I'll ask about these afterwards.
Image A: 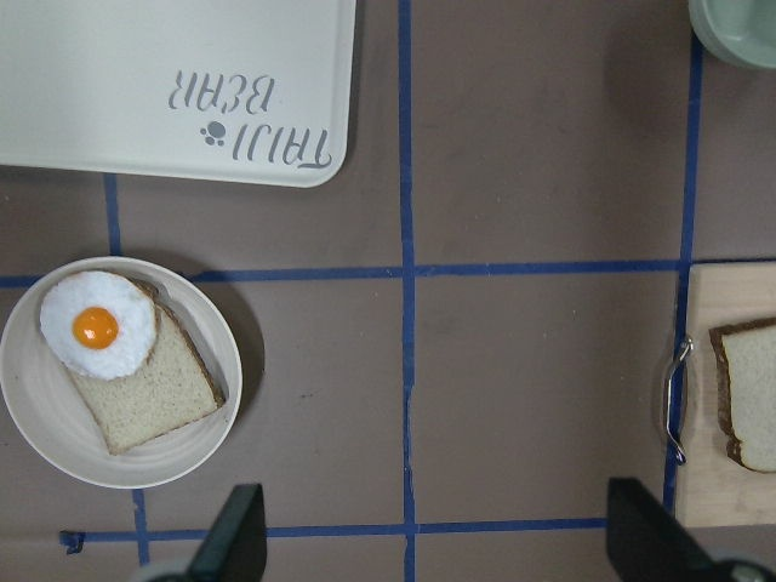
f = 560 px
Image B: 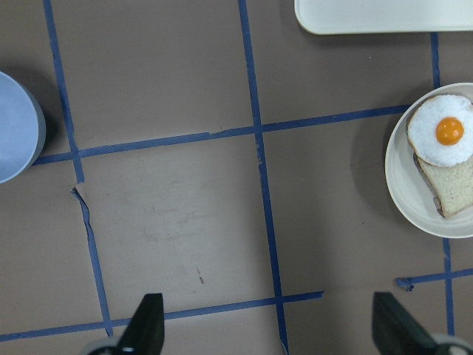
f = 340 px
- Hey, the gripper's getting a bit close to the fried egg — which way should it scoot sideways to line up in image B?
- right
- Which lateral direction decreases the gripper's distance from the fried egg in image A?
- left
